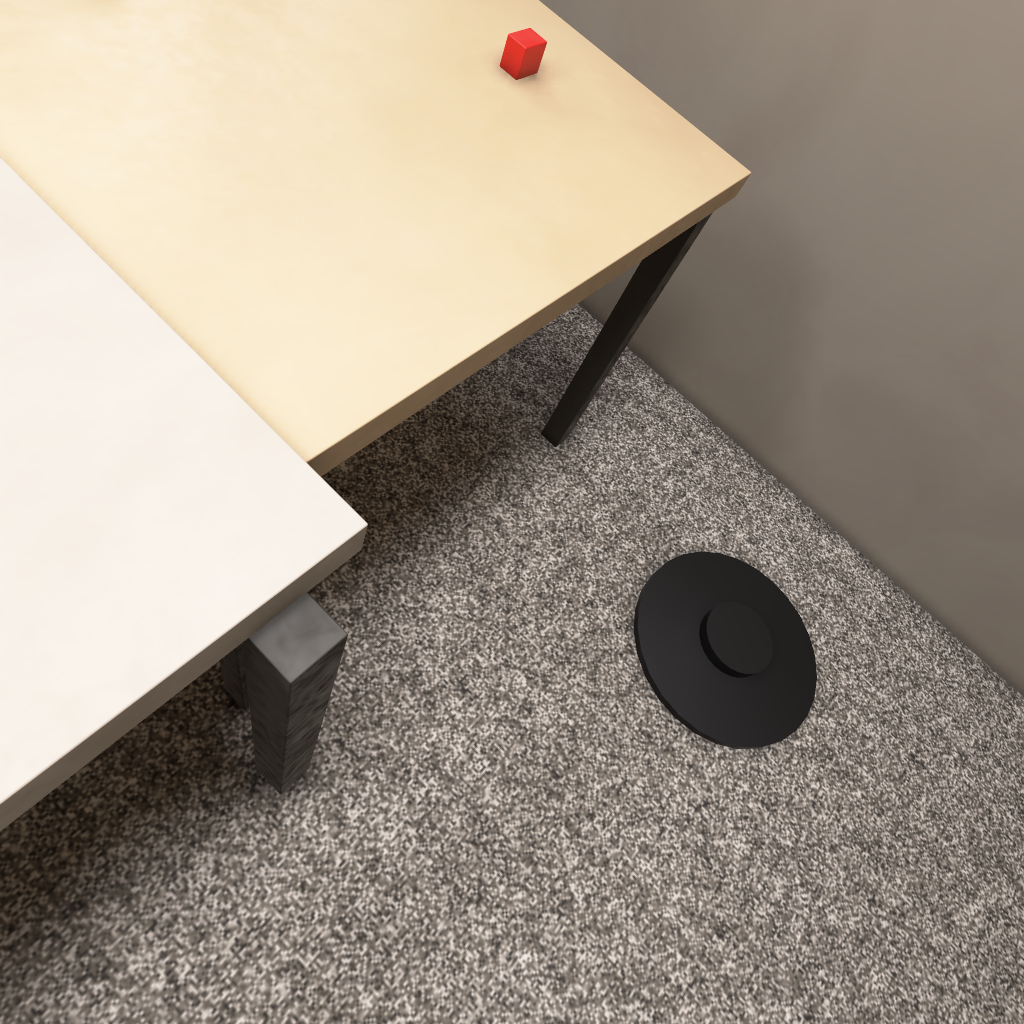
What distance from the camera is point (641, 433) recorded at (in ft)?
5.68

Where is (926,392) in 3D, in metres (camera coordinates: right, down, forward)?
(0.872, -0.251, 1.430)

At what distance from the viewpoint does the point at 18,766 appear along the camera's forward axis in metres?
0.41

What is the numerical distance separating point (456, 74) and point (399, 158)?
22.3cm

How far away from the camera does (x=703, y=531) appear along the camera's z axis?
5.380 ft

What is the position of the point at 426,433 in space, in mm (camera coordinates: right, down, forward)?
(-193, -177, 1535)

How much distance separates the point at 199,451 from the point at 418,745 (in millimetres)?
814

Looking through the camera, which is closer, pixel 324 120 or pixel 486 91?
pixel 324 120

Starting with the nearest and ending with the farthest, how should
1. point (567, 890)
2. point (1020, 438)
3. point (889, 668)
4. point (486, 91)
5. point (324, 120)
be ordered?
point (324, 120)
point (486, 91)
point (567, 890)
point (1020, 438)
point (889, 668)

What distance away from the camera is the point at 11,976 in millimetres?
912

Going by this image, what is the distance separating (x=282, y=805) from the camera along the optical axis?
3.616 feet

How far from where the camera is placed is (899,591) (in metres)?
1.74

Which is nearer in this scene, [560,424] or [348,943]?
[348,943]

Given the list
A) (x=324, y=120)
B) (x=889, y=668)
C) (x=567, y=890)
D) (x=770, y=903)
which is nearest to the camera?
(x=324, y=120)

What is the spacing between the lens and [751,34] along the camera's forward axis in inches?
49.95

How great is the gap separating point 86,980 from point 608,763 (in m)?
0.86

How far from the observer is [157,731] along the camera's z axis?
109.9cm

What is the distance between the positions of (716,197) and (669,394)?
863mm

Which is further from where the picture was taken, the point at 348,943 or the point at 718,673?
the point at 718,673

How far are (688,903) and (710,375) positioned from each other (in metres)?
1.20

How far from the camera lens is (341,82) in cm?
84.6

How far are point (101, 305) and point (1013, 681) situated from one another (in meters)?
2.03

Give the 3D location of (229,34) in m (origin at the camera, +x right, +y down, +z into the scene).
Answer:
(-0.343, -0.579, 0.825)
